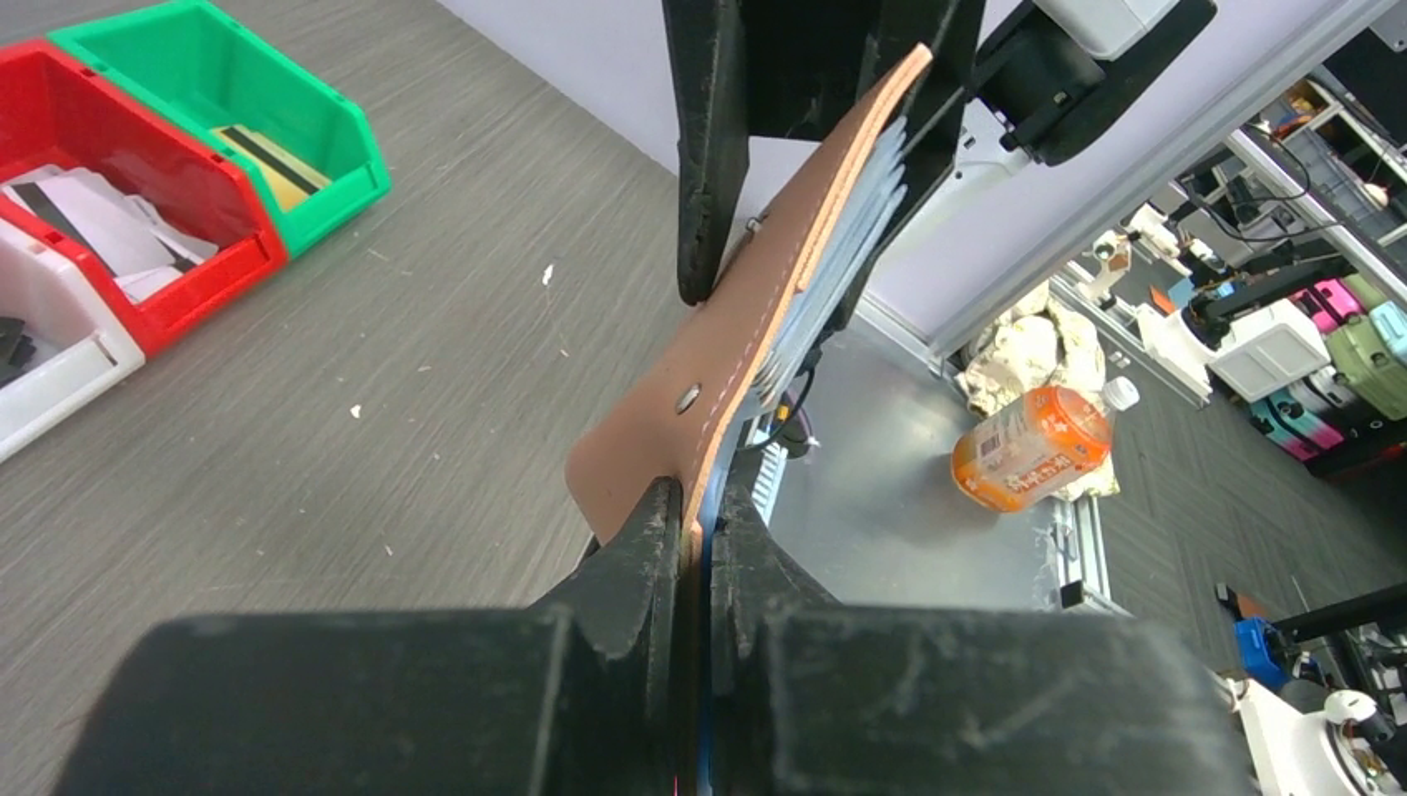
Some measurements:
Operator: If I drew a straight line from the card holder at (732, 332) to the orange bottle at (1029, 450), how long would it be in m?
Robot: about 0.70 meters
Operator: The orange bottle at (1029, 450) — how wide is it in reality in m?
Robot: about 0.11 meters
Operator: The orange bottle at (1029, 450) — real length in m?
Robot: about 0.20 meters
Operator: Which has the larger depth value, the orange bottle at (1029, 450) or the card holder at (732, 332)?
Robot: the orange bottle
